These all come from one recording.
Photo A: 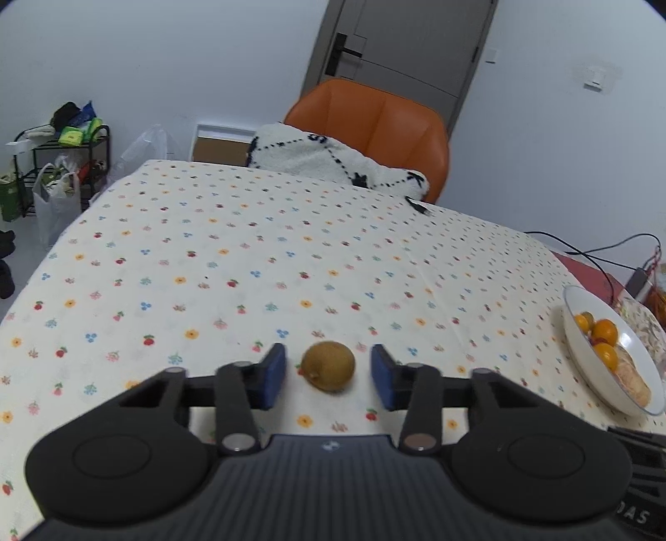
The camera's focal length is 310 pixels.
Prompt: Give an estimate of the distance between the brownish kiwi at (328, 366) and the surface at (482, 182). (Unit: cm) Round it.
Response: 147

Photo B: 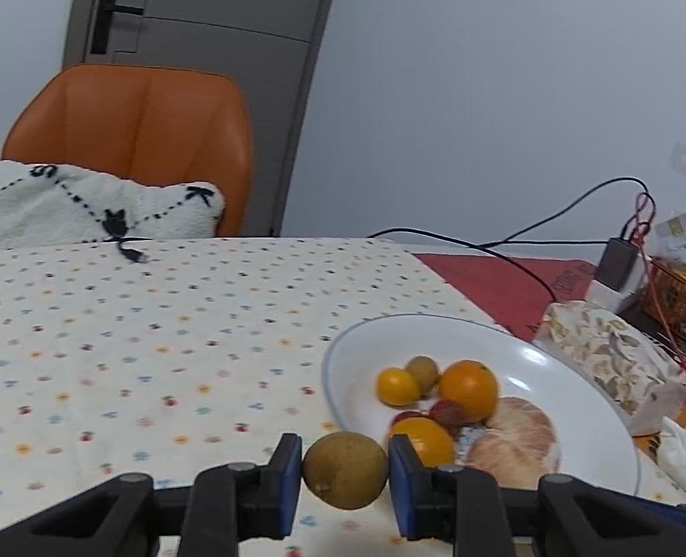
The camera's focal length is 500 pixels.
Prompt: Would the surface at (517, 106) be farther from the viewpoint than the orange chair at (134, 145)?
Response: Yes

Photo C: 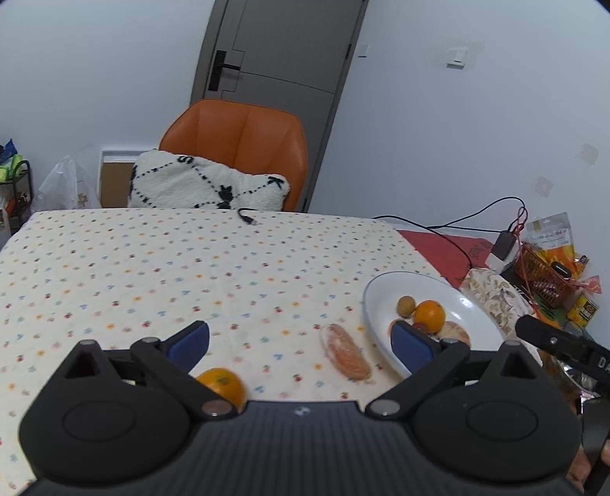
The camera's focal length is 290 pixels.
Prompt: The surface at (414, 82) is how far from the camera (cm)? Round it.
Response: 108

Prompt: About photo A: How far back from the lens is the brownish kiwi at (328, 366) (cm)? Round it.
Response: 15

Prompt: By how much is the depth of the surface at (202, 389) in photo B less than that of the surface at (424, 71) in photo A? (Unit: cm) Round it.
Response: 103

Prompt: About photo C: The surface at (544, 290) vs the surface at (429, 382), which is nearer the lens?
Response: surface at (429, 382)

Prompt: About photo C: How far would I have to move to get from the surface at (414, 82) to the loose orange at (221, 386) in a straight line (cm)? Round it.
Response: 136

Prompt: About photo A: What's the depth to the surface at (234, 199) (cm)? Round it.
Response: 30

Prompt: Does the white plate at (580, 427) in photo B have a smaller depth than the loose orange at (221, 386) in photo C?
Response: No

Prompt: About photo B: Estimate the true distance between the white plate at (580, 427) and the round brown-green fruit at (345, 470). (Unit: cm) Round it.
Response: 24

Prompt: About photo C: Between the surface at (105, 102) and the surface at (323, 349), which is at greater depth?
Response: surface at (105, 102)

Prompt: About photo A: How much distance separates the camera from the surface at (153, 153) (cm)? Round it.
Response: 112

